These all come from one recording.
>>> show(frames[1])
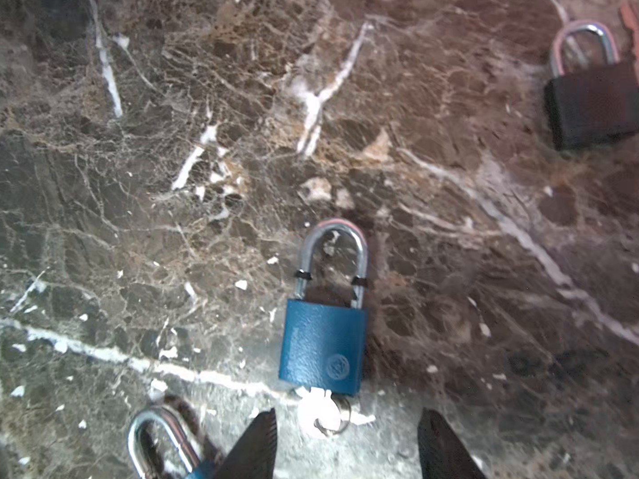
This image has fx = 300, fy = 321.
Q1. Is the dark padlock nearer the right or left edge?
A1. right

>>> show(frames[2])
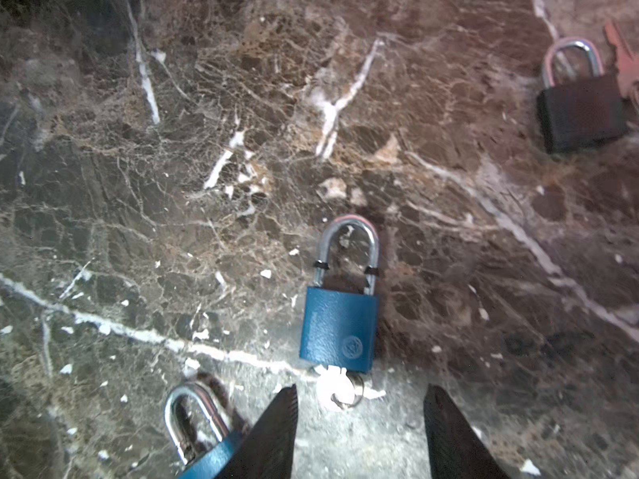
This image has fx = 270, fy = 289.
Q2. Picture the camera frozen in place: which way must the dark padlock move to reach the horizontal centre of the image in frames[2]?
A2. left

